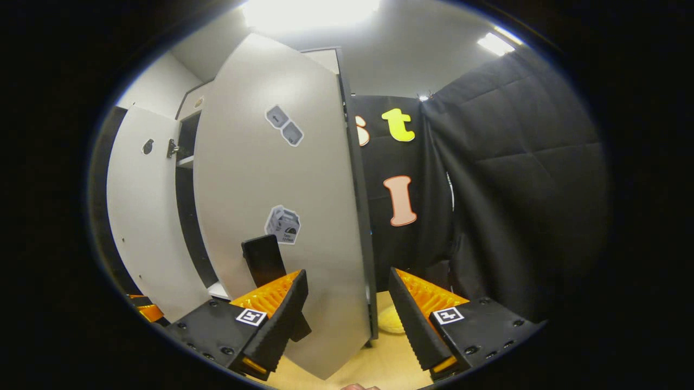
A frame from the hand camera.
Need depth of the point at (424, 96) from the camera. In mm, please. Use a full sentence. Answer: The point at (424, 96) appears at a camera distance of 1026 mm.
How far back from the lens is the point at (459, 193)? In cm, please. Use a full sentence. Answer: From the viewpoint of this photo, the point at (459, 193) is 83.8 cm away.
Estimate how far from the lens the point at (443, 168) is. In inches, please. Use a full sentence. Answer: The depth of the point at (443, 168) is 37.1 in.
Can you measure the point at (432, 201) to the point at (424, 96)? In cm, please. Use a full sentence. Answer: The point at (432, 201) and the point at (424, 96) are 92.1 cm apart.
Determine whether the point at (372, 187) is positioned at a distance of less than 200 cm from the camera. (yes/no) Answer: yes
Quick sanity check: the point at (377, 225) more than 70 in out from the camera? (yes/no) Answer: no
